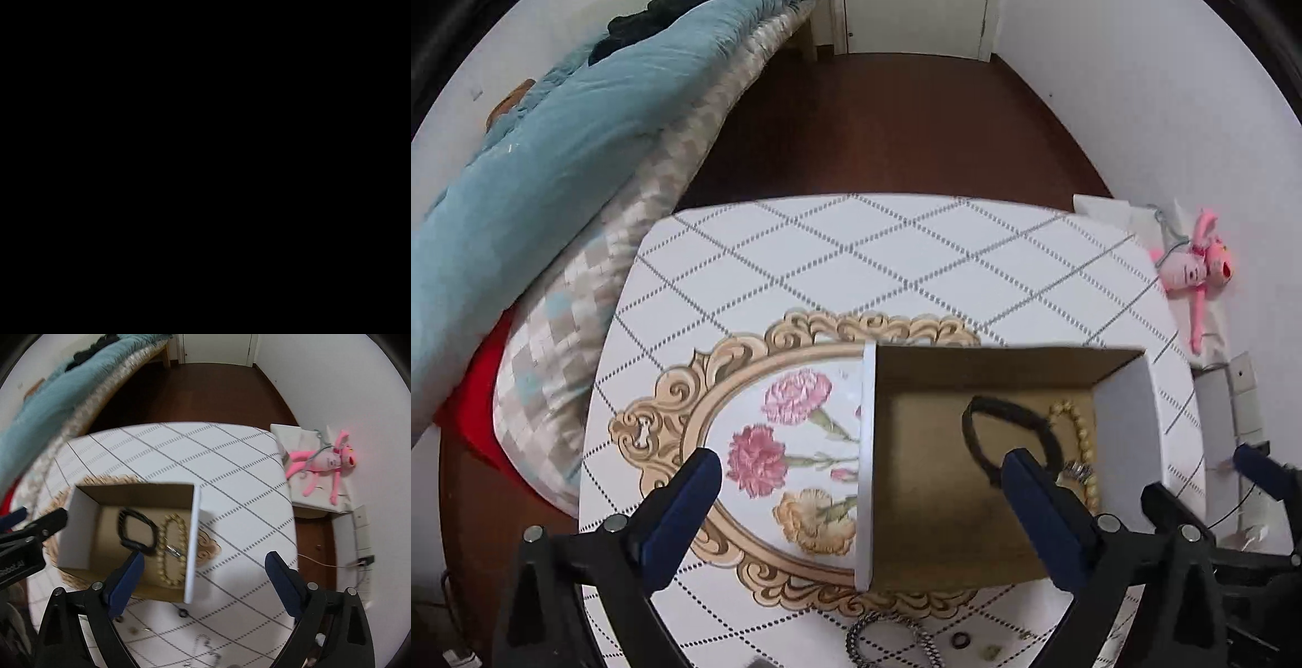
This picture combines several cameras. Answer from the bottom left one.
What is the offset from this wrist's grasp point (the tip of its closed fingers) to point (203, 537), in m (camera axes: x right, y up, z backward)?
(-0.002, -0.003, -0.081)

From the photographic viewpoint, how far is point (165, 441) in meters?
0.27

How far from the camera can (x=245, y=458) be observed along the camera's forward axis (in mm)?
255

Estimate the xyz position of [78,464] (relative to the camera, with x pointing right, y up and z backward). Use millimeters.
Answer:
(-277, 97, -255)

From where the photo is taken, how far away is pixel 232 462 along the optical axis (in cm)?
25.2

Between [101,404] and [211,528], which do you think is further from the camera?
[101,404]

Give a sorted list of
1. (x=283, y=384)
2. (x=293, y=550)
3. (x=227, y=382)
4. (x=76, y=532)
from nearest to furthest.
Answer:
1. (x=76, y=532)
2. (x=293, y=550)
3. (x=283, y=384)
4. (x=227, y=382)

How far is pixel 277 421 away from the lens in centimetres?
92.5

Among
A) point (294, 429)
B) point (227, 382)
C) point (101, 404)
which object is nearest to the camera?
point (101, 404)

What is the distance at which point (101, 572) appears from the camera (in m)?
0.18

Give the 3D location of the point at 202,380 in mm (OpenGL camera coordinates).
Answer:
(-18, 1181, -1112)

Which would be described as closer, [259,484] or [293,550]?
[293,550]

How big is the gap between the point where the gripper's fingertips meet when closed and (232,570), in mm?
87

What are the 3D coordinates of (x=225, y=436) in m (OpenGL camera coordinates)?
(0.039, 0.135, -0.273)

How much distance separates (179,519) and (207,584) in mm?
95

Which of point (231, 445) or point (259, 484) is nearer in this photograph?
point (259, 484)

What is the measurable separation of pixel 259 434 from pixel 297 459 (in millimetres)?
371

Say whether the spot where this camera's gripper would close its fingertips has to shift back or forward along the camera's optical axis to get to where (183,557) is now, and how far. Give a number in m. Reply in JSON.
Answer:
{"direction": "forward", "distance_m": 0.063}

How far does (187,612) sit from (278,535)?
16.6 centimetres

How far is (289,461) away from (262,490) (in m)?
0.21

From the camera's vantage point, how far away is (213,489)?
234 millimetres

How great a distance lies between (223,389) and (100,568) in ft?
4.69

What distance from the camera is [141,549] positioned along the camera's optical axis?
172 millimetres

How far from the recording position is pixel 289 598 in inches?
2.64

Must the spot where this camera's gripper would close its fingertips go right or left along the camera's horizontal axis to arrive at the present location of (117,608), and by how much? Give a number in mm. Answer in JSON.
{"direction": "left", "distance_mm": 48}

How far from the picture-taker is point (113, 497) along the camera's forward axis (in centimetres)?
19.3

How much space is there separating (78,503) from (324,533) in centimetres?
91.3
